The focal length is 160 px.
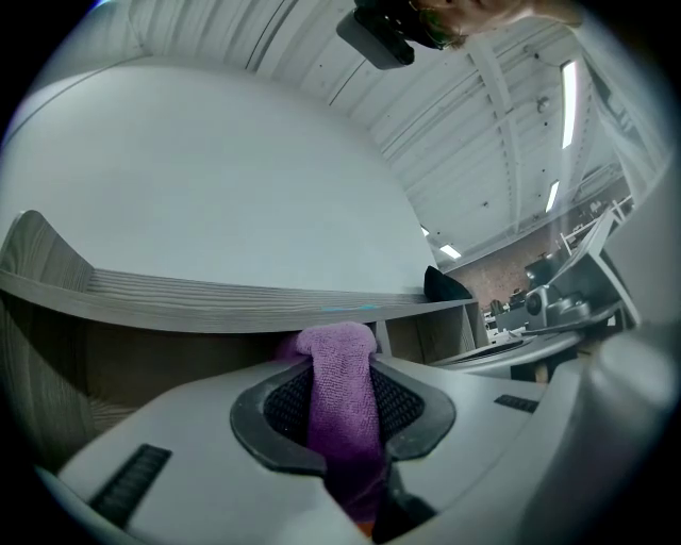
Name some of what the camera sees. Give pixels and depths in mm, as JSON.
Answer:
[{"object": "purple cloth", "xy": [338, 367], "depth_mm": 93}, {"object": "shelf", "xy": [192, 298], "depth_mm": 145}]

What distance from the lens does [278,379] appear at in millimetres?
68

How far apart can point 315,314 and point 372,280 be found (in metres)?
0.276

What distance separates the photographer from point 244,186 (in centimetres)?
25.4

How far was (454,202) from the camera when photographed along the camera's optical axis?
7.116 feet

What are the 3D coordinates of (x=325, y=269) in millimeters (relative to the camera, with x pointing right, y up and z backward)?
(-28, 6, -291)

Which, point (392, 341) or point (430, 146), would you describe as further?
point (430, 146)

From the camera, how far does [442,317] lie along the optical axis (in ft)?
1.121

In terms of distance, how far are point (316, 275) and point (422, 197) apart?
7.938ft

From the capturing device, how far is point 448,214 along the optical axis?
2429 millimetres

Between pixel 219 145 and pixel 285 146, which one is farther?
pixel 285 146

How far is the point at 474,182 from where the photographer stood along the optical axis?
177.8 centimetres

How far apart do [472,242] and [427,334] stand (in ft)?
14.797

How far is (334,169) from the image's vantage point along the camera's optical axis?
47.3 cm

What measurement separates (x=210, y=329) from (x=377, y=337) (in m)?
0.113

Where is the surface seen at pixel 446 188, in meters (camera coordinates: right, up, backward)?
(1.524, 1.208, -1.911)

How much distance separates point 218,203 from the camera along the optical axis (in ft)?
0.702

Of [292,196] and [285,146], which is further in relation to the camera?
[285,146]
